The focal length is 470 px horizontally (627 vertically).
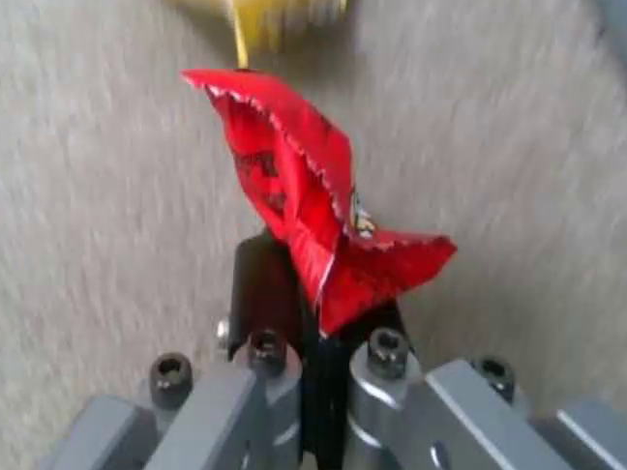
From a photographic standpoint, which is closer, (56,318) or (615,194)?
(56,318)

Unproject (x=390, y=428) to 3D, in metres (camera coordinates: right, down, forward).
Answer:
(0.015, 0.029, 0.095)

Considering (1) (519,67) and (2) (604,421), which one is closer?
(2) (604,421)

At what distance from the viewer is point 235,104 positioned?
12.0cm

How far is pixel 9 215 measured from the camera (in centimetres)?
15.2

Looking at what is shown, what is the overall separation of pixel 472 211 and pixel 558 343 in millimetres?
41

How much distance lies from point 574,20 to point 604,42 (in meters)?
0.013

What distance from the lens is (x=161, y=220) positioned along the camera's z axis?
0.157 m

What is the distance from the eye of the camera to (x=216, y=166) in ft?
0.547

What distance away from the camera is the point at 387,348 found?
0.101m

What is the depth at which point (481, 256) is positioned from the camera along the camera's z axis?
164 mm

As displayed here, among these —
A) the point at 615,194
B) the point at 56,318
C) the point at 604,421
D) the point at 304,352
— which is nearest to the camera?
the point at 604,421

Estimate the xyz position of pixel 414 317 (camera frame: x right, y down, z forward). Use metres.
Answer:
(0.032, 0.020, 0.156)

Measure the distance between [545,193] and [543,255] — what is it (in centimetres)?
1.9

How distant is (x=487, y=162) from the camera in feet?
0.584

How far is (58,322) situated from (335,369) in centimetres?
9.5

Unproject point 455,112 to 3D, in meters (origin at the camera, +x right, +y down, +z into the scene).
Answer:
(0.052, -0.035, 0.184)

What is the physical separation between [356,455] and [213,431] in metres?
0.040

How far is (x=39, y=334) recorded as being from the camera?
14.1cm

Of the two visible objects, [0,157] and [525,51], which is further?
[525,51]

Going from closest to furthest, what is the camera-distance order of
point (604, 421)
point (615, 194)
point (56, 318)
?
point (604, 421)
point (56, 318)
point (615, 194)

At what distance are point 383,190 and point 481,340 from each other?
0.049 metres

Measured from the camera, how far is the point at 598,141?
7.35 inches
